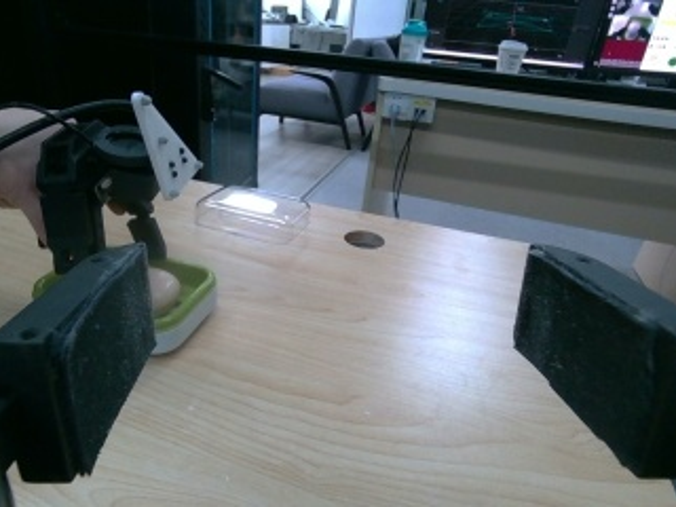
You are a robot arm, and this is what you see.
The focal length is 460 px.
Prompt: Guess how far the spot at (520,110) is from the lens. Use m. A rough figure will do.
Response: 1.17 m.

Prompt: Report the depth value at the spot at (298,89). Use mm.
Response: 2617 mm.

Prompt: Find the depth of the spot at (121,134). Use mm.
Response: 298 mm.

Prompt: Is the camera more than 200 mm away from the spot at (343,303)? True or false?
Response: True.

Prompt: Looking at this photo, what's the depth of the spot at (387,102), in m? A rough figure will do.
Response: 1.21 m.

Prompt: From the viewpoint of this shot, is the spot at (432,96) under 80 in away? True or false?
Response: True.

